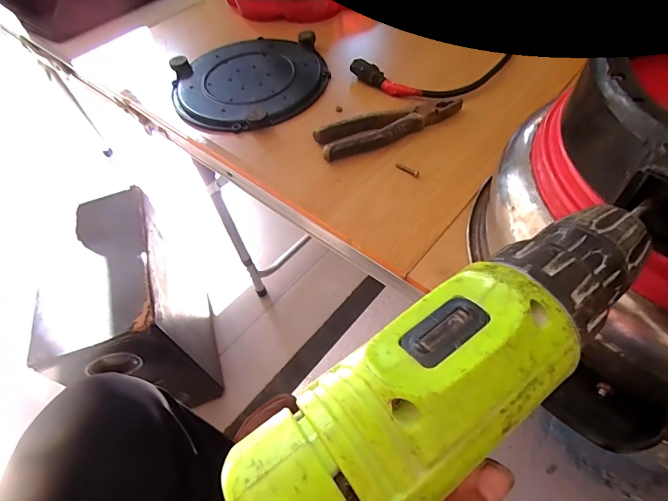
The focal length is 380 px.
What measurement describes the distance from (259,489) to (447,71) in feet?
1.584

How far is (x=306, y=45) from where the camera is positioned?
515 mm

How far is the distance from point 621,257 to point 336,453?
123 mm

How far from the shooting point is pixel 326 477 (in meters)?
0.099

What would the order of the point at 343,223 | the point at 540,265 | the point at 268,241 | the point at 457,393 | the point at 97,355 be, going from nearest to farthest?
the point at 457,393, the point at 540,265, the point at 343,223, the point at 97,355, the point at 268,241

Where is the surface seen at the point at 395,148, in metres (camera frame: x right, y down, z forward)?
(0.065, -0.108, 0.401)

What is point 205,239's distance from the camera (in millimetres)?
1239

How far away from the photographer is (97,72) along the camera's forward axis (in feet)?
1.738

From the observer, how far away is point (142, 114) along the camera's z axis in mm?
512

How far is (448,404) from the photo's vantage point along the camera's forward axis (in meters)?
0.105

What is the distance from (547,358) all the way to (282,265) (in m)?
0.820

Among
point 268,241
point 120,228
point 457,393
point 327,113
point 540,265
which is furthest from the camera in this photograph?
point 268,241

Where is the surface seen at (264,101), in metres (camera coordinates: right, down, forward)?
(-0.083, -0.179, 0.455)

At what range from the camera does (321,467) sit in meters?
0.100

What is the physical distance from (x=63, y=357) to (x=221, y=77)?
430 millimetres

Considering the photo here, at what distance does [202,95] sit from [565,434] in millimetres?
817

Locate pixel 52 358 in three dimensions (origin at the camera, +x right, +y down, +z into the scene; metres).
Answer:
(-0.376, 0.144, 0.507)

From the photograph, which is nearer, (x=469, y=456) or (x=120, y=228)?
(x=469, y=456)

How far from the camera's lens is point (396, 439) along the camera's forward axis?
0.339 ft

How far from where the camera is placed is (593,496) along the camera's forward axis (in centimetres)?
63.7

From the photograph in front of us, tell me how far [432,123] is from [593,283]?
0.328m

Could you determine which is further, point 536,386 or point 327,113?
point 327,113

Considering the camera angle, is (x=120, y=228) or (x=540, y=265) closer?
(x=540, y=265)
